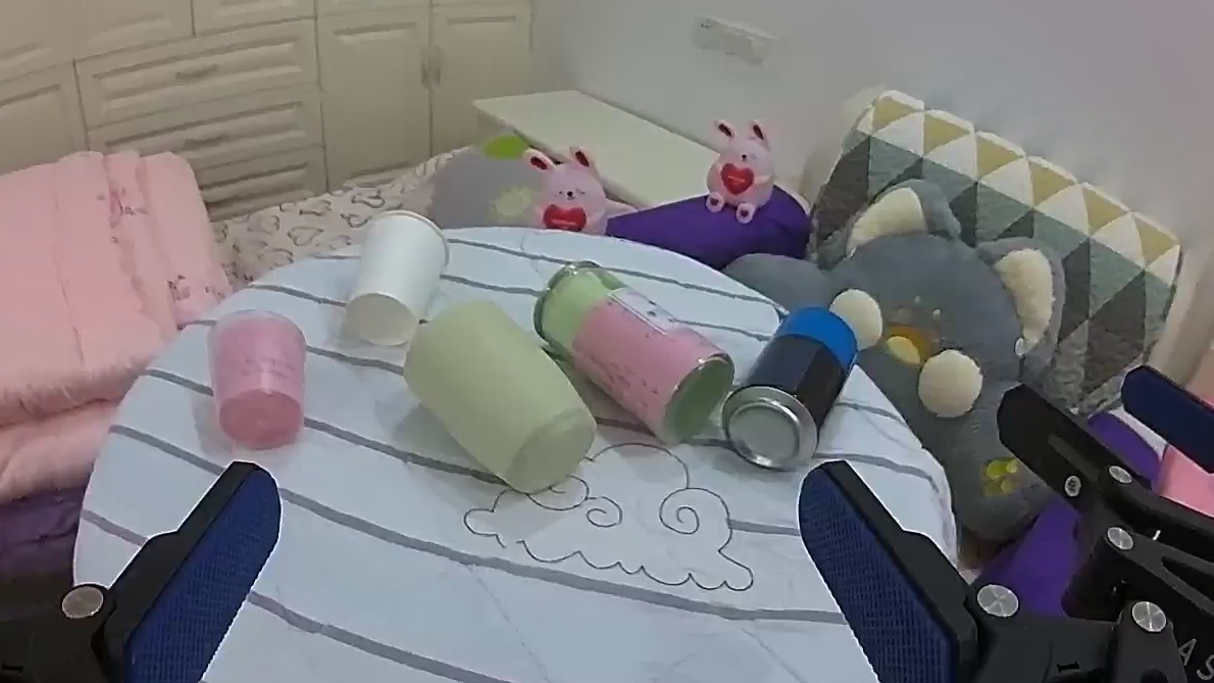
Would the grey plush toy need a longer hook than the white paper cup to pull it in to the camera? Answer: Yes
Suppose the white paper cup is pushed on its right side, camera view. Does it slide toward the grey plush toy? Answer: No
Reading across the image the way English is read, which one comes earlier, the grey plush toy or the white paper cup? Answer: The white paper cup
